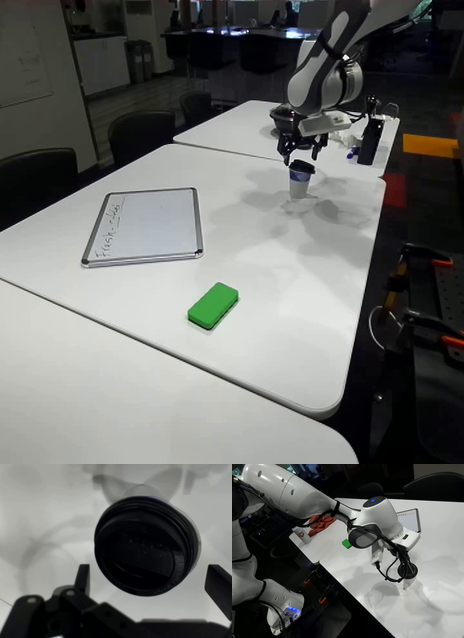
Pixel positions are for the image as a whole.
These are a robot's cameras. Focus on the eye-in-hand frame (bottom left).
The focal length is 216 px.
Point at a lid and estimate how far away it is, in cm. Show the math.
Pixel: (140, 551)
Endpoints: (105, 511), (182, 579)
Size in pixels = √((182 - 105)² + (579 - 511)²) = 103 px
True size ≈ 7.5 cm
Distance from the camera = focal length × true size / size in pixels = 216 × 7.5 / 103 = 15.7 cm
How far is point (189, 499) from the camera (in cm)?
23.4
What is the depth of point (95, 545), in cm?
16.3
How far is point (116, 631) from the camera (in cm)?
8.1
